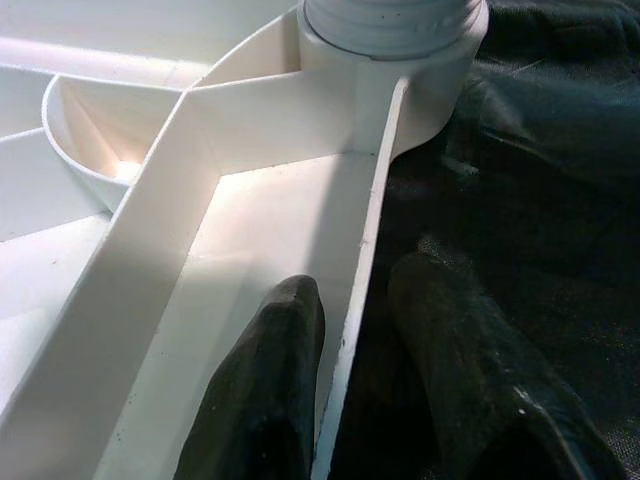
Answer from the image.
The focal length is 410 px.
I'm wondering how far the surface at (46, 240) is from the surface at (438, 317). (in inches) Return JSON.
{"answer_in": 6.1}
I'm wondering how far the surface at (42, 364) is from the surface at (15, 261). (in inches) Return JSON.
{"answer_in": 3.4}
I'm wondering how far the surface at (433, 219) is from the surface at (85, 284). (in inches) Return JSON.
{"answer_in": 4.0}
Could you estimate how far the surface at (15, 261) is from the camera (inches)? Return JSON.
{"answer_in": 6.0}
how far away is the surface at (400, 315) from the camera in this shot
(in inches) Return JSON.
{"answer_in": 3.3}
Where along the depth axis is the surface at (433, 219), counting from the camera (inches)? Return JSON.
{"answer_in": 5.3}
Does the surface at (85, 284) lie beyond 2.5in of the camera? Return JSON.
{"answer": true}
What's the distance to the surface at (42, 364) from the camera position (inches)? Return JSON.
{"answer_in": 3.5}
